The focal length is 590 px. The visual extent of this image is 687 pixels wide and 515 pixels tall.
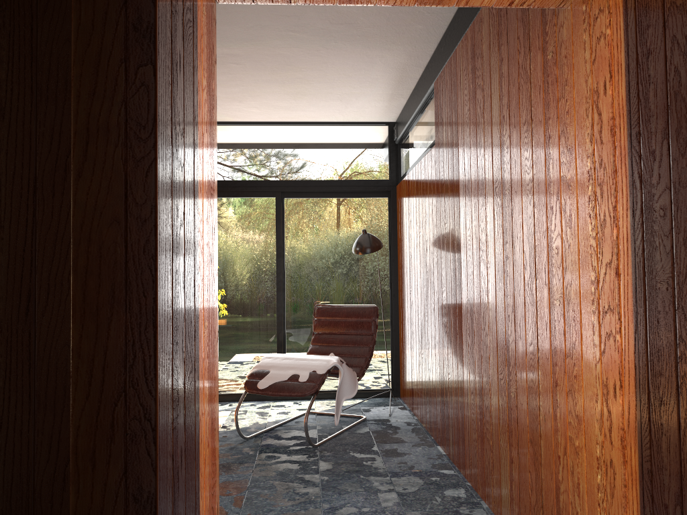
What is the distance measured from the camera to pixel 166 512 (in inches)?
44.0

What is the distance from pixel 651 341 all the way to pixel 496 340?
48.2 inches

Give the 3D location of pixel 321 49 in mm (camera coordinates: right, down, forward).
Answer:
(-145, -1341, 3831)

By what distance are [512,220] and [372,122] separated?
11.0ft

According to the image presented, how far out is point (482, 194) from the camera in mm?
2854

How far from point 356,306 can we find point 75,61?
13.2ft

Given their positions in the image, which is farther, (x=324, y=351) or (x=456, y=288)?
(x=324, y=351)

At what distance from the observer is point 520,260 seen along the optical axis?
2.36m

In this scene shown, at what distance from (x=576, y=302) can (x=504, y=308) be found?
27.4 inches

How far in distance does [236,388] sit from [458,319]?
2783 mm

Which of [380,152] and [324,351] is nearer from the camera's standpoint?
[324,351]

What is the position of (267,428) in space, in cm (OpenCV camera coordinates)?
(-55, 124, 433)

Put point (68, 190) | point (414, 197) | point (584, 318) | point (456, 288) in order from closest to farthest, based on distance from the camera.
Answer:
point (68, 190) → point (584, 318) → point (456, 288) → point (414, 197)

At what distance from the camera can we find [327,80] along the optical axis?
444cm

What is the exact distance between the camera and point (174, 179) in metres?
1.22

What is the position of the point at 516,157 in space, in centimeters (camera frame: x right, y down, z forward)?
(70, -40, 239)

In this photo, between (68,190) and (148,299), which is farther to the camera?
(68,190)

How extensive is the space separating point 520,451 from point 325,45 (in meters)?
2.67

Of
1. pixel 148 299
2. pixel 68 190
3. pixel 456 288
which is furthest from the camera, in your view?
pixel 456 288

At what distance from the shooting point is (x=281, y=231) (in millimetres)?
5516

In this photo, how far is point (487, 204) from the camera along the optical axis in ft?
9.13

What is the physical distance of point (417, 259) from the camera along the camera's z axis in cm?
456

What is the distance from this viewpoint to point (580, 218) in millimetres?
1837
